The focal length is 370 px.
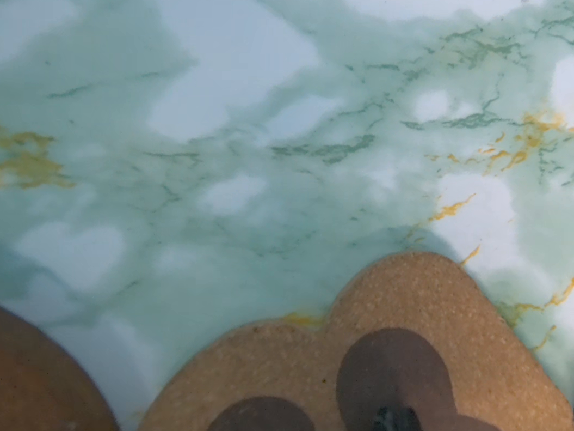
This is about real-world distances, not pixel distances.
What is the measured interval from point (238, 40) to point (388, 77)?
1.66 inches

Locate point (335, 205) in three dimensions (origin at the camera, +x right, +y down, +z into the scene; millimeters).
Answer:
(14, -3, 104)

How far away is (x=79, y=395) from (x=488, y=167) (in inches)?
4.72

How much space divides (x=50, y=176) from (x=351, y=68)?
0.260 feet

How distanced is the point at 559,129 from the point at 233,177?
10.3 cm

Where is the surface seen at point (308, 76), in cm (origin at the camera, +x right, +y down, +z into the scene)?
(0.7, -3.7, 10.5)

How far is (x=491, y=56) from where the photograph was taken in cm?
10.4

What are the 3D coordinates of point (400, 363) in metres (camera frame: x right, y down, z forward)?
(0.033, 0.040, 0.100)

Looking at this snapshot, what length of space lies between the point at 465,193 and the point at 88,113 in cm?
10.2

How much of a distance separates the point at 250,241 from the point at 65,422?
5.2 centimetres

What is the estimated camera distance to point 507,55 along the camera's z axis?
0.104 metres

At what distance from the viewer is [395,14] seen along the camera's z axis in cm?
10.5

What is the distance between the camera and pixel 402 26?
0.105m

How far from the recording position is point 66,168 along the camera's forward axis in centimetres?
10.6

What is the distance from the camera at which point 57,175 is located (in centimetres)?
10.6

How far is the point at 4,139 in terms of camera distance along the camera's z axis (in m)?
0.107

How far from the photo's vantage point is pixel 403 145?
0.341 feet

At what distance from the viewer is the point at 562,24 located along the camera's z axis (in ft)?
0.339
